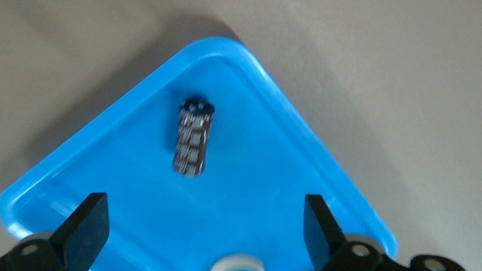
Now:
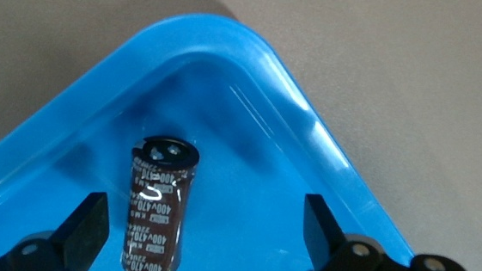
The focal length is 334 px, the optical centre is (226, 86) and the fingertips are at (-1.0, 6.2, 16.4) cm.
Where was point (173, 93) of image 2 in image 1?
[199, 74]
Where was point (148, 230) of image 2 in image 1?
[188, 148]
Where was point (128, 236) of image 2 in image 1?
[177, 151]
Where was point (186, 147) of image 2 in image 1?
[208, 104]
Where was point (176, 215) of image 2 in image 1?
[203, 141]
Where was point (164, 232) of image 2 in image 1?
[197, 149]
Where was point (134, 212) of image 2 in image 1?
[180, 139]
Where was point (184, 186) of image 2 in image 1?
[207, 125]
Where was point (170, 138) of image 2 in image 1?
[199, 98]
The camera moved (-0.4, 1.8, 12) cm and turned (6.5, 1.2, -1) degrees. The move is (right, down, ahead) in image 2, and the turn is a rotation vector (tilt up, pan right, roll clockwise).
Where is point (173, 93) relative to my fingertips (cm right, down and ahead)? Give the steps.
Same point in image 1: (199, 74)
Lens distortion: small
Without the rotation = (199, 74) rotated by (-6.5, -1.2, 1) degrees = (192, 111)
Shift in x = 192 − 173 = 19 px
Pixels from centre = 192 − 226 = -34 px
Depth = (focal length × move right − pixels from centre × move ahead) / shift = (334 × (-0.4) − (-34) × 12) / 19 = (-133.6 − (-408)) / 19 = 274.4 / 19 = 14.4 cm
Right of the camera = (x − centre x) × depth / focal length = (173 − 226) × 14.4 / 334 = -2.3 cm
Down from the camera = (y − centre y) × depth / focal length = (93 − 86) × 14.4 / 334 = 0.3 cm
From the fingertips = (right, down, depth) − fingertips = (-2.3, 0.3, 14.4) − (-1.0, 6.2, 16.4) = (-1.3, -5.9, -2.0) cm
Would closing now pinch that exact spot? no
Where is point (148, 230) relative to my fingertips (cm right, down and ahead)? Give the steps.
Same point in image 1: (188, 148)
Lens distortion: small
Without the rotation = (188, 148) rotated by (-6.5, -1.2, 1) degrees = (178, 188)
Shift in y = 188 − 230 = -42 px
Pixels from centre = 188 − 86 = 102 px
Depth = (focal length × move down − pixels from centre × move ahead) / shift = (334 × 1.8 − 102 × 12) / (-42) = (601.2 − 1224) / (-42) = -622.8 / (-42) = 14.8 cm
Right of the camera = (x − centre x) × depth / focal length = (148 − 226) × 14.8 / 334 = -3.5 cm
Down from the camera = (y − centre y) × depth / focal length = (230 − 86) × 14.8 / 334 = 6.4 cm
From the fingertips = (right, down, depth) − fingertips = (-3.5, 6.4, 14.8) − (-1.0, 6.2, 16.4) = (-2.5, 0.2, -1.6) cm
Would closing now pinch that exact spot? maybe
